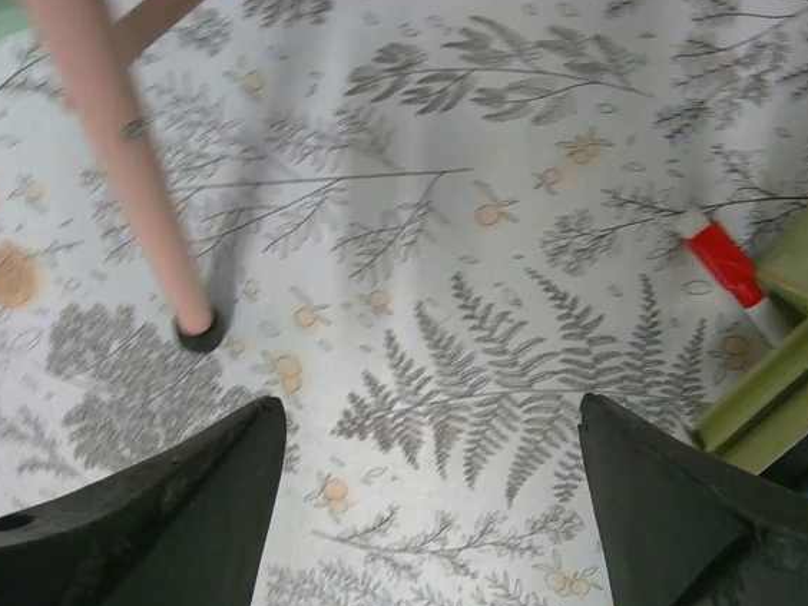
Which is horizontally closer to the left edge of the image, the red-capped marker at pixel (725, 261) or the pink stand leg at pixel (101, 68)? Format: JSON
Answer:
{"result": "the pink stand leg"}
To set a cup down as far from the pink stand leg at pixel (101, 68) as possible, which side of the image should it go on, left or right? Format: JSON
Answer:
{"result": "right"}
Suppose the pink stand leg at pixel (101, 68) and the red-capped marker at pixel (725, 261) traded spots. Would the pink stand leg at pixel (101, 68) then be farther from the camera than the red-capped marker at pixel (725, 261)? Format: JSON
Answer:
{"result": "yes"}
Suppose the red-capped marker at pixel (725, 261) gets bumped leftward in the photo. Does that move it toward the centre? Format: JSON
Answer:
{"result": "yes"}
